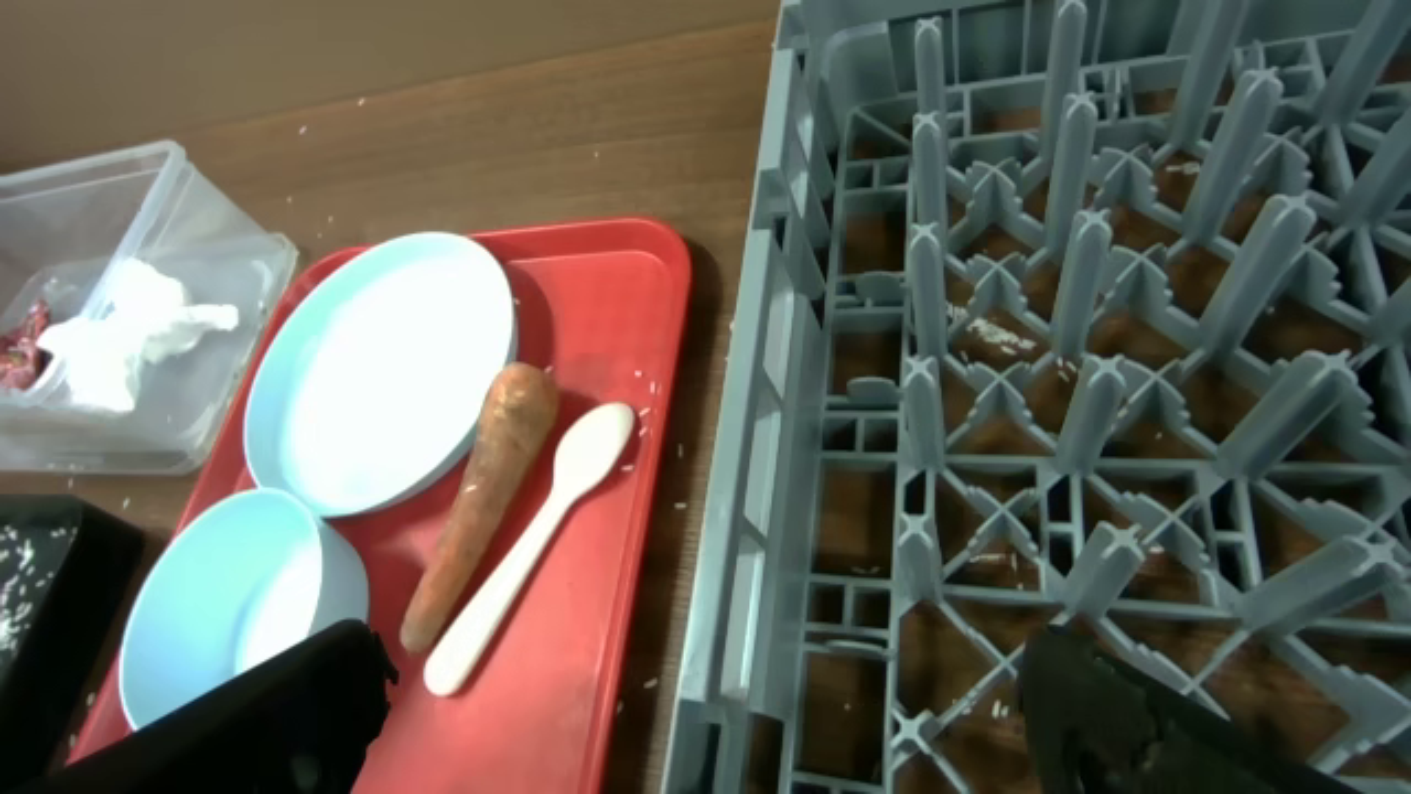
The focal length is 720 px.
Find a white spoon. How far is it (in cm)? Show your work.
Position in the image: (596, 440)
Edges: (439, 694), (616, 405)
Apparent size = √((616 − 439)² + (694 − 405)²) = 339 px
Actual size ≈ 15.5 cm
Depth = focal length × actual size / apparent size = 720 × 15.5 / 339 = 32.9 cm
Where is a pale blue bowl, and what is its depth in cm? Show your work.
Position in the image: (256, 581)
Edges: (122, 642), (341, 538)
Apparent size = √((341 − 122)² + (642 − 538)²) = 242 px
Actual size ≈ 12.2 cm
Depth = focal length × actual size / apparent size = 720 × 12.2 / 242 = 36.3 cm
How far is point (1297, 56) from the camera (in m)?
0.316
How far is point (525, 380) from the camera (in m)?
0.349
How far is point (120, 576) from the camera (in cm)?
42.2
